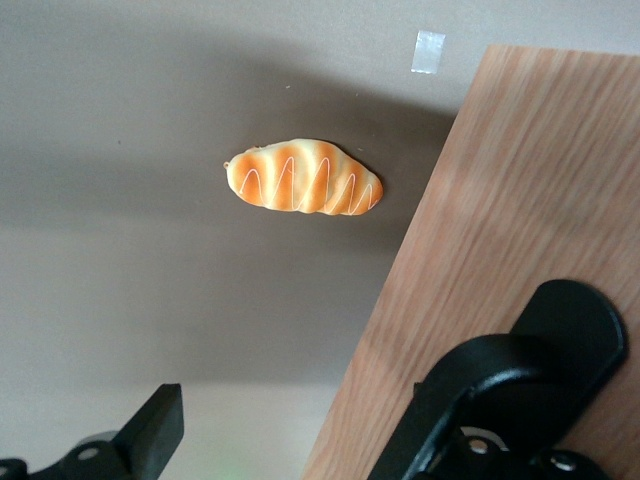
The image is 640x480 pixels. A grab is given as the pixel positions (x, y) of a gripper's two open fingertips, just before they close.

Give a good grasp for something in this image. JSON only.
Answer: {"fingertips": [[300, 214], [317, 125]]}

